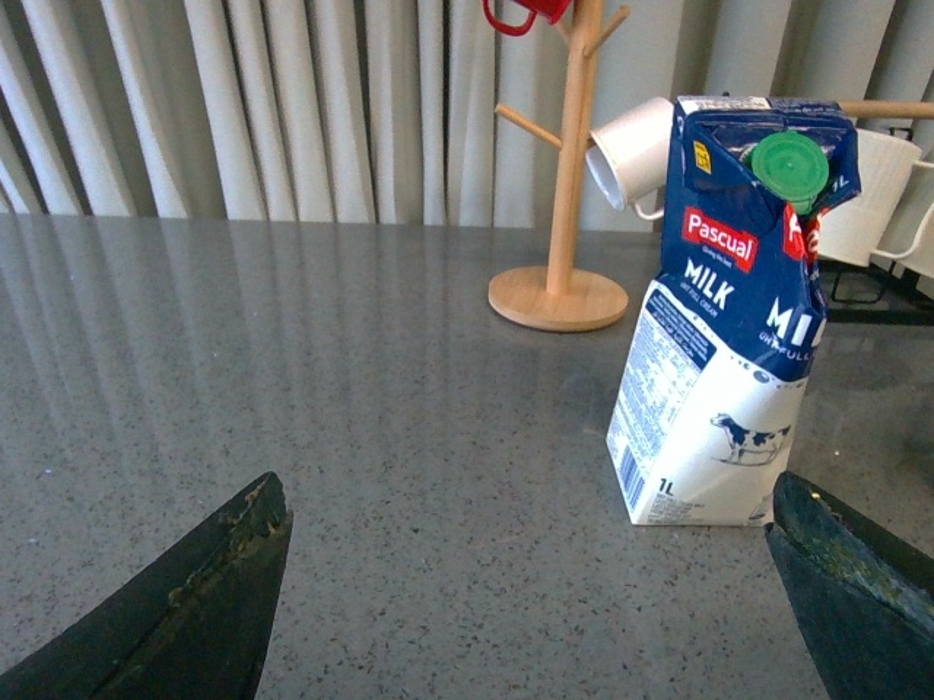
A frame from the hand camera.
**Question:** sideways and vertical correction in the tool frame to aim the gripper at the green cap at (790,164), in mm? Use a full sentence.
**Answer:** The alignment correction needed for the green cap at (790,164) in the gripper's own frame is 114 millimetres to the right and 24 millimetres up.

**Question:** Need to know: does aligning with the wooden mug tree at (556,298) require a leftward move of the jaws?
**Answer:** Nope.

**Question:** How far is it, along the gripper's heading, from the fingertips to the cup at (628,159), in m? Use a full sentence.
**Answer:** For the fingertips to be even with the cup at (628,159), the arm must advance 0.387 metres.

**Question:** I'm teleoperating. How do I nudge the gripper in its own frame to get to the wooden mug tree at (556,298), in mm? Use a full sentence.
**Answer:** The TCP reaches the wooden mug tree at (556,298) after a tool-frame translation of 73 millimetres to the right, 146 millimetres down and 404 millimetres forward.

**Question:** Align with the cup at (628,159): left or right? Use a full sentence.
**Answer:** To grasp the cup at (628,159), the jaws have to slide right.

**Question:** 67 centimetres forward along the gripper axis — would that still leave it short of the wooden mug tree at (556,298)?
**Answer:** Nope.

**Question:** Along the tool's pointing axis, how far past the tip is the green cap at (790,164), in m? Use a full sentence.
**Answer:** The along-axis distance from the fingertips to the green cap at (790,164) works out to 0.150 metres.

